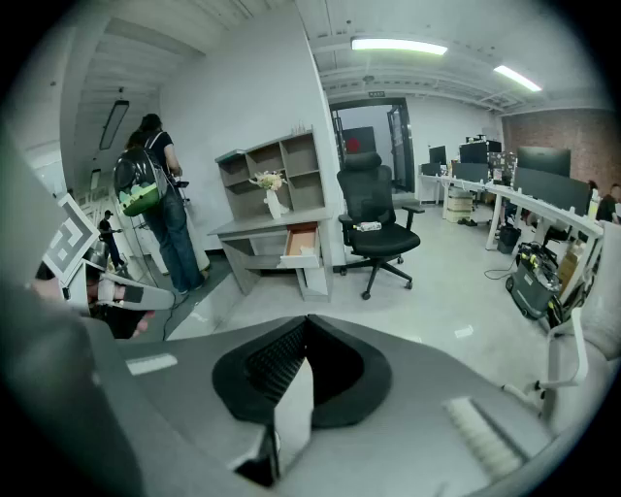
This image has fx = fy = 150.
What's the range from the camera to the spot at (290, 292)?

1334 mm

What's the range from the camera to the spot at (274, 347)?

70 mm

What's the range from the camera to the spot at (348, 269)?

1486 mm

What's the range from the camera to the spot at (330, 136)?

991 mm

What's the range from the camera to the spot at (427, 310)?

840 mm

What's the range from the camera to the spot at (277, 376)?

70 mm

